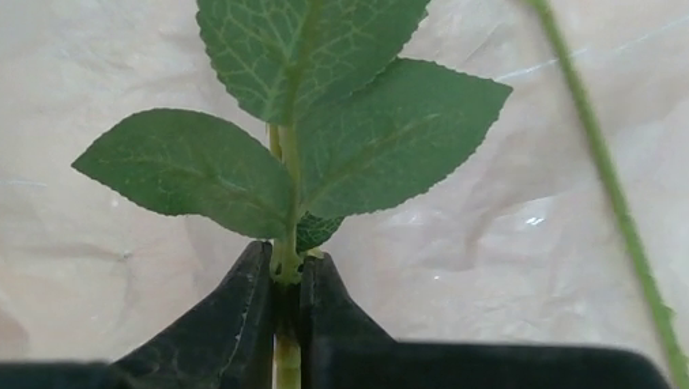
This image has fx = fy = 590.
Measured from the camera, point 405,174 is 4.6 in away.
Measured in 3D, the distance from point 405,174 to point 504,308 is 4.7 in.
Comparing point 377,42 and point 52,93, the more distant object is point 52,93.
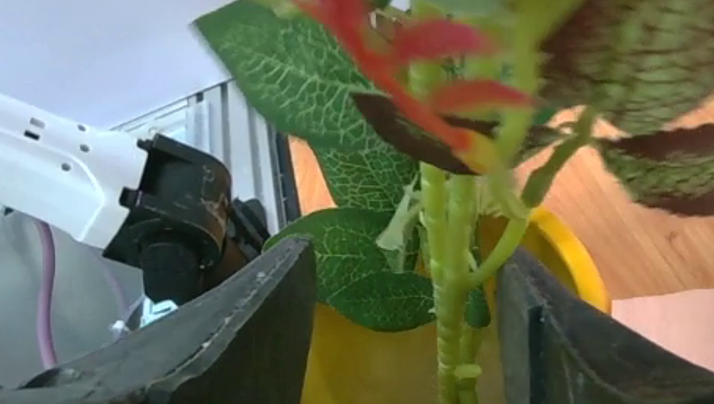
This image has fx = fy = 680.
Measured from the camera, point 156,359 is 3.3 in away.
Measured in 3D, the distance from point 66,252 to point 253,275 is 24.6 in.
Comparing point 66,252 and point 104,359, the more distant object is point 66,252.
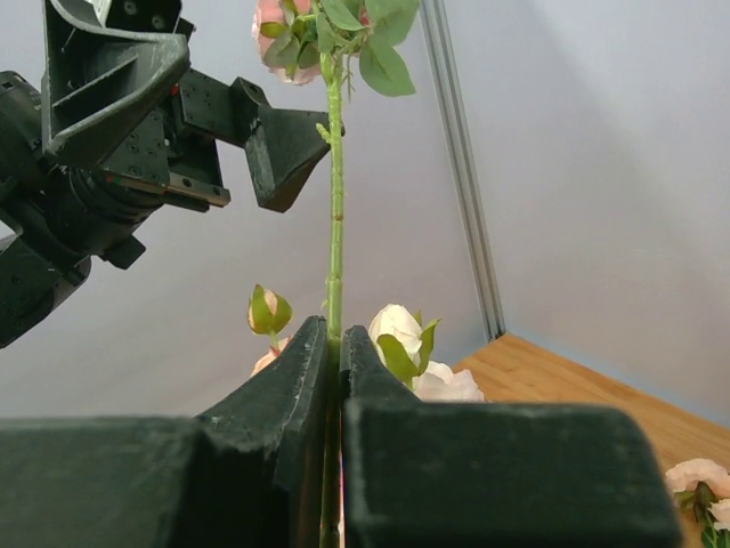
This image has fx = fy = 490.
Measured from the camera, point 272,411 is 3.1 in away.
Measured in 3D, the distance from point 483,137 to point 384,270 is 11.5 in.
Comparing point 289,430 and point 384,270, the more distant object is point 384,270.
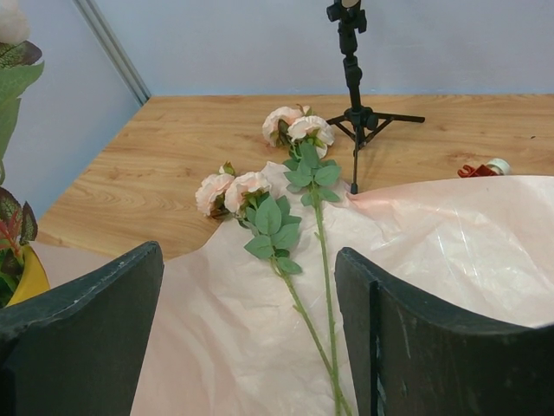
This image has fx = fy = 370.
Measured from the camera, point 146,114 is 35.3 in away.
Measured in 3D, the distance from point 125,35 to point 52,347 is 36.8 in.
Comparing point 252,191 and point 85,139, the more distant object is point 85,139.
